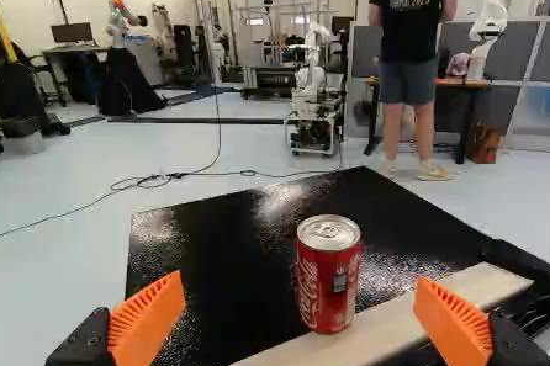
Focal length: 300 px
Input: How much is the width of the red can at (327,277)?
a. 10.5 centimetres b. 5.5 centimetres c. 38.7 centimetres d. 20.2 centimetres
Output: b
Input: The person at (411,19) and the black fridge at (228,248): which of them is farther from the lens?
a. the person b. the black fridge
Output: a
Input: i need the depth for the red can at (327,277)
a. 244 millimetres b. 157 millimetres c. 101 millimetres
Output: a
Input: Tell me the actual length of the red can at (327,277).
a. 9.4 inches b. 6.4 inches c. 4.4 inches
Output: c
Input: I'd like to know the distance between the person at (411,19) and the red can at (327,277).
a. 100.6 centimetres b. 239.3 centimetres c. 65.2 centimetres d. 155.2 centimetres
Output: b
